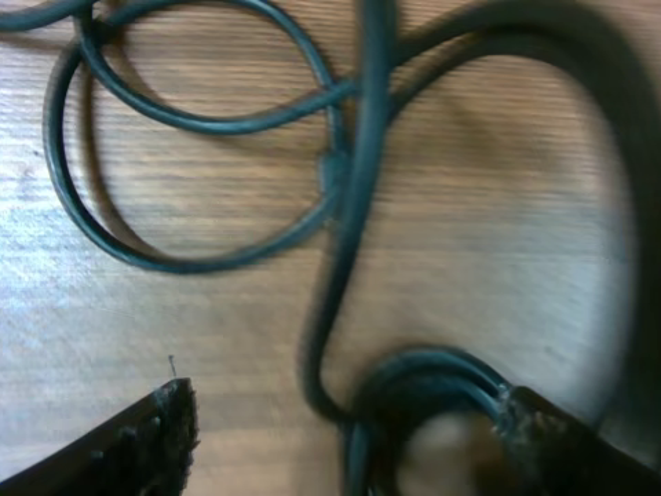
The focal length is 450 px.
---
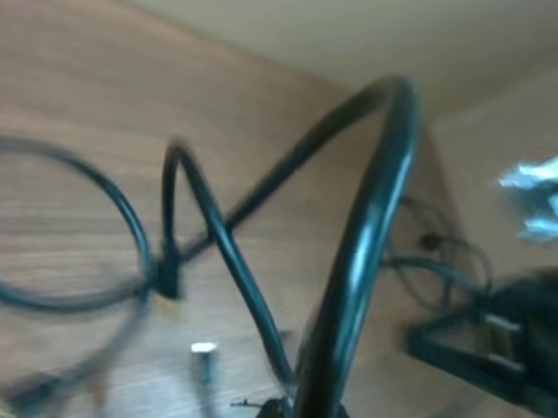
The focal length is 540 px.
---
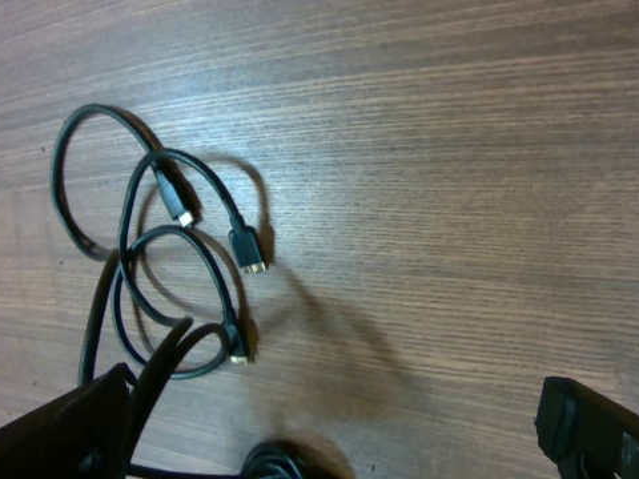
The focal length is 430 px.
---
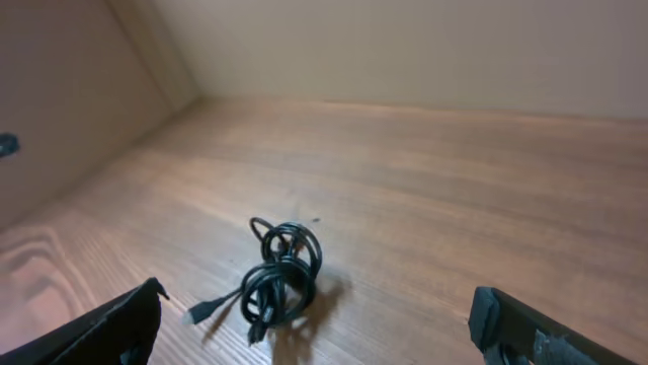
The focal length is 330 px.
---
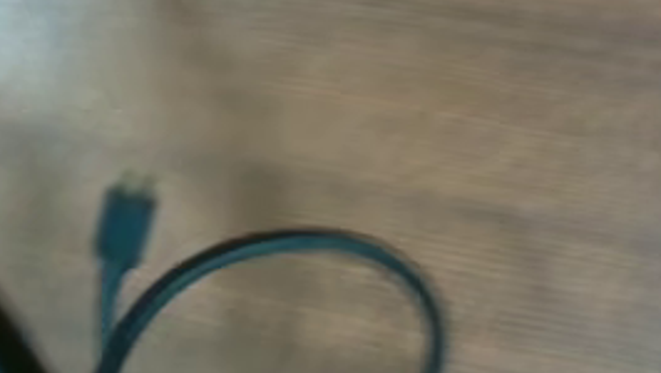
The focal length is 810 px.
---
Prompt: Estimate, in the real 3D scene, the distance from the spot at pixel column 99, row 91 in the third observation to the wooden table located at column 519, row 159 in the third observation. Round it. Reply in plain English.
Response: The straight-line distance between the spot at pixel column 99, row 91 in the third observation and the wooden table located at column 519, row 159 in the third observation is 27 cm.

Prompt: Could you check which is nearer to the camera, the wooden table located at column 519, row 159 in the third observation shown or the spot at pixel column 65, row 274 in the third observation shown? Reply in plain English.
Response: Comparing the wooden table located at column 519, row 159 in the third observation shown with the spot at pixel column 65, row 274 in the third observation shown, the nearer to the camera is the wooden table located at column 519, row 159 in the third observation shown.

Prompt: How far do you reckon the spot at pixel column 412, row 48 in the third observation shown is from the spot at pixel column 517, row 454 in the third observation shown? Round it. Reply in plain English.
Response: Measured in 3D, the distance from the spot at pixel column 412, row 48 in the third observation shown to the spot at pixel column 517, row 454 in the third observation shown is 20 cm.

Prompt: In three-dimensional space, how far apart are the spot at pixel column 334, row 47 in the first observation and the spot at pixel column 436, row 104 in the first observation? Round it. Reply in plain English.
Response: In the real scene, the spot at pixel column 334, row 47 in the first observation and the spot at pixel column 436, row 104 in the first observation are separated by 4 cm, point to point.

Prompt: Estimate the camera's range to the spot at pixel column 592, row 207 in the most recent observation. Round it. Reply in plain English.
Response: The camera sees the spot at pixel column 592, row 207 in the most recent observation at a depth of 27 cm.

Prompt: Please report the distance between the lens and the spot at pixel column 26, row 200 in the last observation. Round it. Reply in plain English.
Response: The spot at pixel column 26, row 200 in the last observation sits 27 cm from the camera.

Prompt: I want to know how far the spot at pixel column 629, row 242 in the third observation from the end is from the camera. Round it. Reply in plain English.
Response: The camera sees the spot at pixel column 629, row 242 in the third observation from the end at a depth of 17 cm.

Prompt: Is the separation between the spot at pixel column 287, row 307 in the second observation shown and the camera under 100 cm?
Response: Yes.

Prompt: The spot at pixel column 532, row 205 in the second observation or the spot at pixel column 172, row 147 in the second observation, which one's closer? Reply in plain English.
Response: Between the spot at pixel column 532, row 205 in the second observation and the spot at pixel column 172, row 147 in the second observation, the nearer to the camera turns out to be the spot at pixel column 532, row 205 in the second observation.

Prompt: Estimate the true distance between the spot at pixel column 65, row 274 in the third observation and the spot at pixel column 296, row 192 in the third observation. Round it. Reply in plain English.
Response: In the real scene, the spot at pixel column 65, row 274 in the third observation and the spot at pixel column 296, row 192 in the third observation are separated by 20 cm, point to point.

